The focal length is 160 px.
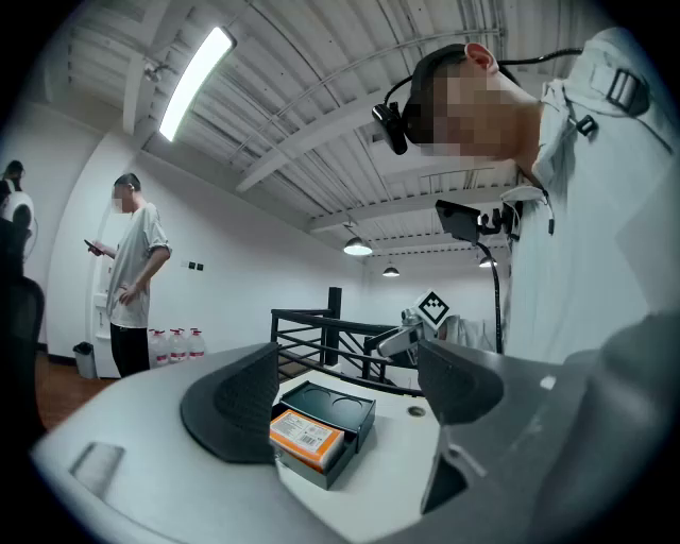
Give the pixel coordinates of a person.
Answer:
[133,277]

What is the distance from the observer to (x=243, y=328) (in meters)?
2.385

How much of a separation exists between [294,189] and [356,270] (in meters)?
3.763

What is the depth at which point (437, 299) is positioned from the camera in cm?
30.6

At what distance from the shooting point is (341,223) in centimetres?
332.2

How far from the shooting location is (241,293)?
7.874 feet

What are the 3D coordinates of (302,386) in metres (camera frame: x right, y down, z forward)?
(-0.133, 0.384, 0.460)

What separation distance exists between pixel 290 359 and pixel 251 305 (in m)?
1.682

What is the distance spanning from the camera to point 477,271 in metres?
3.619

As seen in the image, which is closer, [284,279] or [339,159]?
[339,159]

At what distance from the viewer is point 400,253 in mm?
4872

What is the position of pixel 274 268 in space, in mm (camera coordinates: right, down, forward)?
(-1307, -59, 2971)

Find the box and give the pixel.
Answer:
[351,430]

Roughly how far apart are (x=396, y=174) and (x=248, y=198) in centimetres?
243.2

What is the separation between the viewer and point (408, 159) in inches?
58.09

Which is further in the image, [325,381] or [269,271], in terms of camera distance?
[269,271]

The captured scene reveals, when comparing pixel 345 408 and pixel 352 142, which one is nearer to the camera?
pixel 345 408

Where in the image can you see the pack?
(309,437)

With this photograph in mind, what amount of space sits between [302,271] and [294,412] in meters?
3.364

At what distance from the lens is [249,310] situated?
8.184 feet
